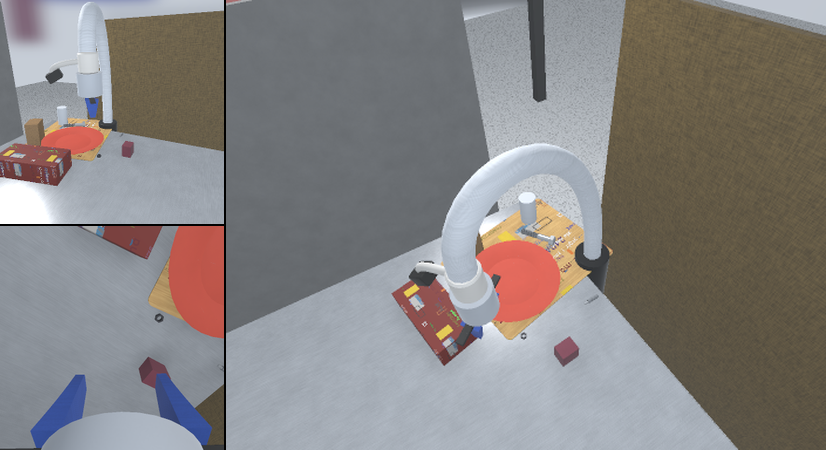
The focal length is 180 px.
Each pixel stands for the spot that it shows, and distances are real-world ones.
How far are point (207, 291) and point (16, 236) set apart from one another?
28.3 cm

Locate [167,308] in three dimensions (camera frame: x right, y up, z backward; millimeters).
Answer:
(91, 48, -292)

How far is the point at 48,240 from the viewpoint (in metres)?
0.251

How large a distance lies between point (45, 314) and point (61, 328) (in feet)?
0.108

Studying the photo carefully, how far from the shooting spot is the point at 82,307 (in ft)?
0.960

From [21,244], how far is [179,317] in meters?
0.257

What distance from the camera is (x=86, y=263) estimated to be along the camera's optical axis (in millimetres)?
263

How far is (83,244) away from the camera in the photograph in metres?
0.253

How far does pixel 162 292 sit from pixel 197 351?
5.42 inches

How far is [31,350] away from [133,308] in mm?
194

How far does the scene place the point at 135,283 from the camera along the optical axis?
276mm

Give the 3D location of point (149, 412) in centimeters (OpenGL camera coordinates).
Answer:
(8.7, -17.1, -40.5)

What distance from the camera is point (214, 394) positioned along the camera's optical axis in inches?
29.48

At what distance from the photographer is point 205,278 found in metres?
0.266

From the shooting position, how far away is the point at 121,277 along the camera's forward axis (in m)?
0.272

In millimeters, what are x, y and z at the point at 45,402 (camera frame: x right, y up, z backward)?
(-140, -137, -385)

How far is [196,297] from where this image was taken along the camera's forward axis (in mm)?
274

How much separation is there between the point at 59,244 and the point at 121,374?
0.242 meters
